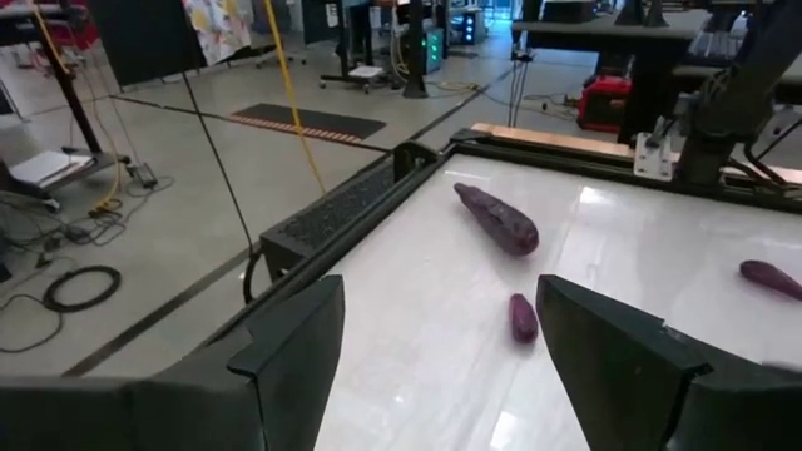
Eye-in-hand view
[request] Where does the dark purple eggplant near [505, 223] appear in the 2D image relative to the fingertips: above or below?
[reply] above
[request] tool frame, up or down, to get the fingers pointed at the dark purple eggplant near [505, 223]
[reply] down
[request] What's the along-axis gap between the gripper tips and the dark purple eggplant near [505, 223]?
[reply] 33.9 centimetres
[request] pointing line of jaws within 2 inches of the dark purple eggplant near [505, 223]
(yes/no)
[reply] no
